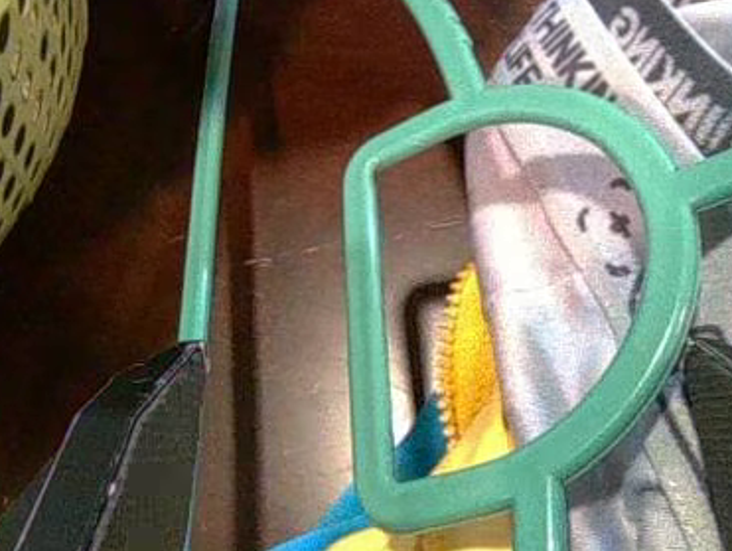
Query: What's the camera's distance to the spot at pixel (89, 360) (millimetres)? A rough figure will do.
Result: approx. 214 millimetres
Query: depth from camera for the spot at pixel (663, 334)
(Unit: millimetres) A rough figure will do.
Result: approx. 107 millimetres
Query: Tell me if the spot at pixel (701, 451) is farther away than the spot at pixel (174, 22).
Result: no
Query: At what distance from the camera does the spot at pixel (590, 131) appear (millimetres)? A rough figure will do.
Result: approx. 132 millimetres
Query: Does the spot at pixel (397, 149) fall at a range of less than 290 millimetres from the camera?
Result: yes
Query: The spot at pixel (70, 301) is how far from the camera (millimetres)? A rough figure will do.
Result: approx. 223 millimetres
